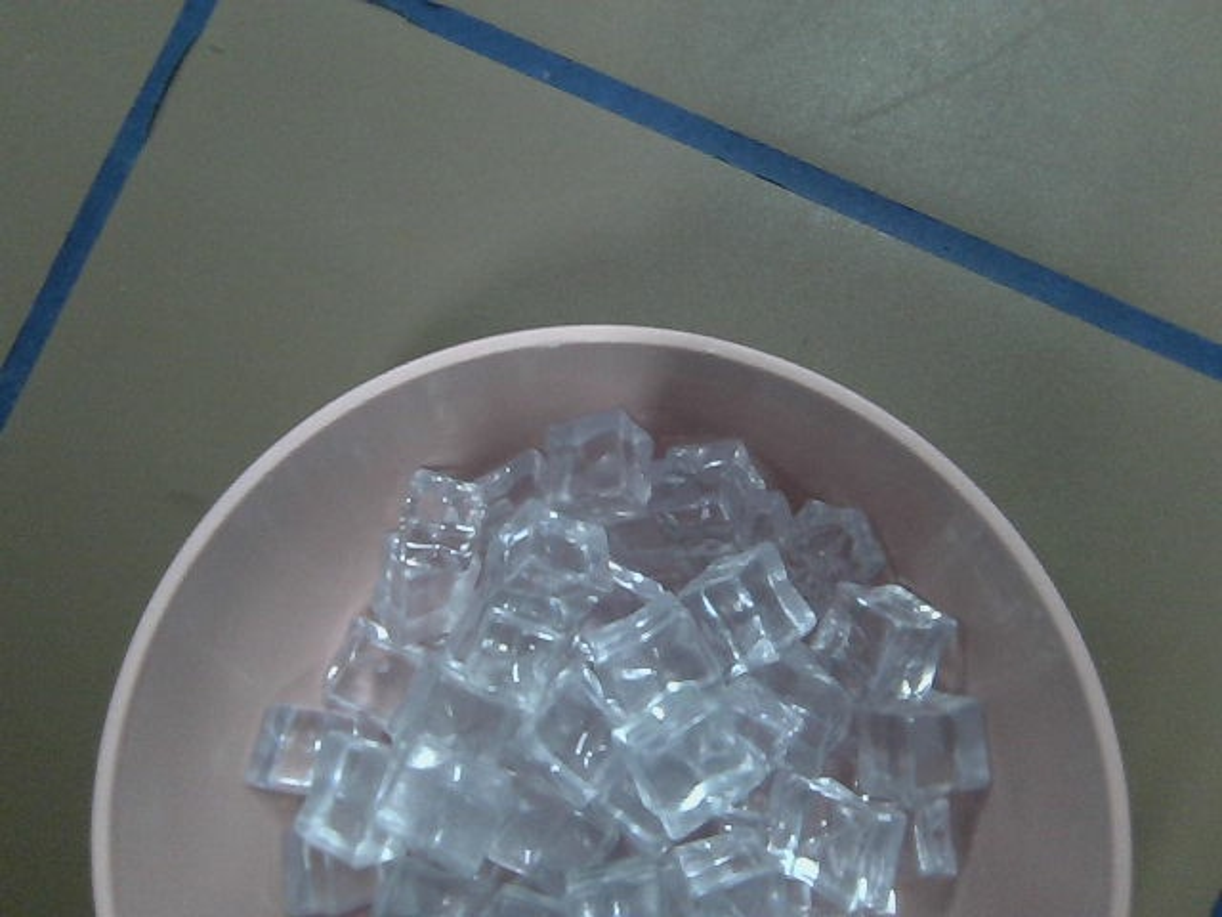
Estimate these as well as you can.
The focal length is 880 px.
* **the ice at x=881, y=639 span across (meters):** 0.029
